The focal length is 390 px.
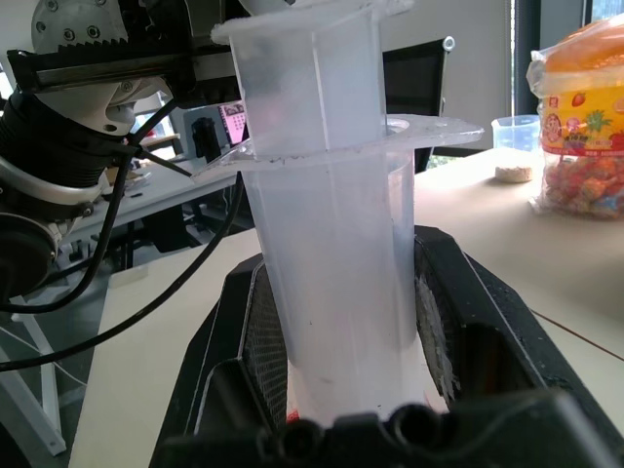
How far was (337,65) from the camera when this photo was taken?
0.067 m

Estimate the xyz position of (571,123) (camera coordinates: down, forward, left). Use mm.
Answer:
(-135, 461, -321)

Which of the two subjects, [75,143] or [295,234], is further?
[75,143]

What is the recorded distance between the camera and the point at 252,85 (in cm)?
7.1

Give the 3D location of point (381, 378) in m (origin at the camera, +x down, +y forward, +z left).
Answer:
(0.033, 0.087, -0.017)

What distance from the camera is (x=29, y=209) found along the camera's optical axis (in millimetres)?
222

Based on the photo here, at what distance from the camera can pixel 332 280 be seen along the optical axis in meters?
0.079

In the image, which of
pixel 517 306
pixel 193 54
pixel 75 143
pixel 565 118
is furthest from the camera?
pixel 565 118

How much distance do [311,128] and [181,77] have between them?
0.113 meters

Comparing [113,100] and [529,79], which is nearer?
[113,100]

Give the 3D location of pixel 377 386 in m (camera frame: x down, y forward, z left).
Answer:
(0.035, 0.088, -0.016)

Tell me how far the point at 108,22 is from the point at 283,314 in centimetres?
16.3

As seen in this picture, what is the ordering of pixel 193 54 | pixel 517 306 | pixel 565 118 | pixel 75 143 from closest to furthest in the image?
pixel 517 306, pixel 193 54, pixel 75 143, pixel 565 118

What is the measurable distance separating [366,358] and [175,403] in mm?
43

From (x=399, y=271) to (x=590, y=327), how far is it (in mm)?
316

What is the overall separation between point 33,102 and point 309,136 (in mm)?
192

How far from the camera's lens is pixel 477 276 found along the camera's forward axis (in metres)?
0.068

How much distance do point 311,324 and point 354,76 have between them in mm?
52

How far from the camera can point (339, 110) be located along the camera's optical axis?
0.070 metres

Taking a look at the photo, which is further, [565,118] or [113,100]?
[565,118]

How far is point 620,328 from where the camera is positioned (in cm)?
30.3

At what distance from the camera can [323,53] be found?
0.066 metres

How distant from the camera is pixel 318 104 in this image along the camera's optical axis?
2.71 inches
